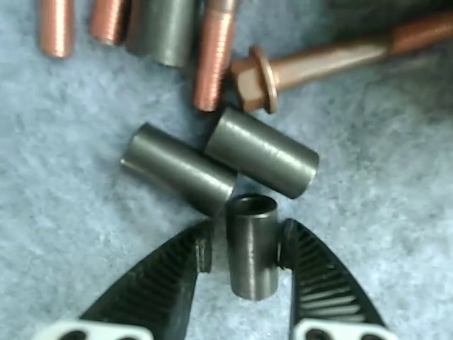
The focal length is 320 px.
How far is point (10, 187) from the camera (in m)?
0.11
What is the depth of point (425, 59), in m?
0.10
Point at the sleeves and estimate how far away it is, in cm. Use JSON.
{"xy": [262, 151], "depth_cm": 9.6}
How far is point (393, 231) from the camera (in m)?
0.12
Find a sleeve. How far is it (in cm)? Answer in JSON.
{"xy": [252, 265], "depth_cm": 10.6}
